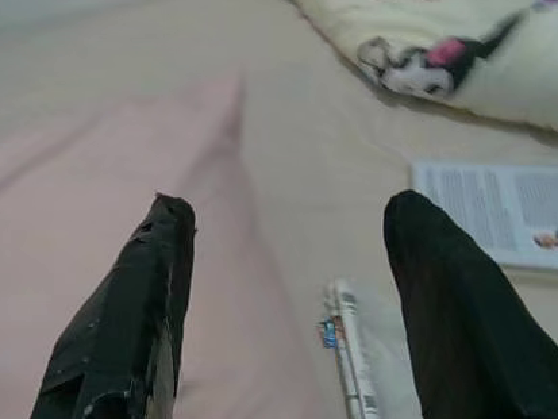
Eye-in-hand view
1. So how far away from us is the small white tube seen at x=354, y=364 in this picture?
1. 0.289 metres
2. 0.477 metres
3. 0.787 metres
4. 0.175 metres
2
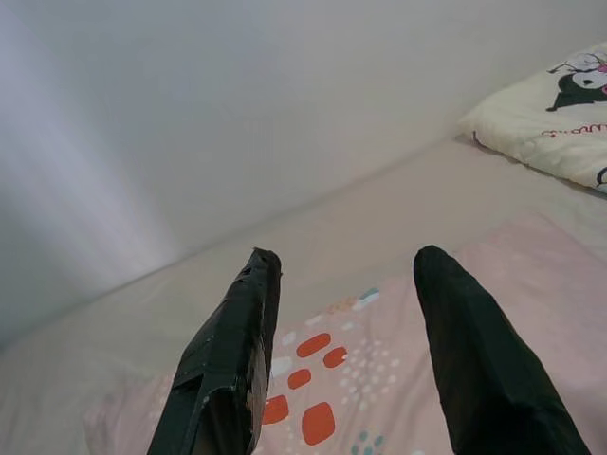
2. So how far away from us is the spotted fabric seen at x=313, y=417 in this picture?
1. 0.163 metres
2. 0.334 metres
2
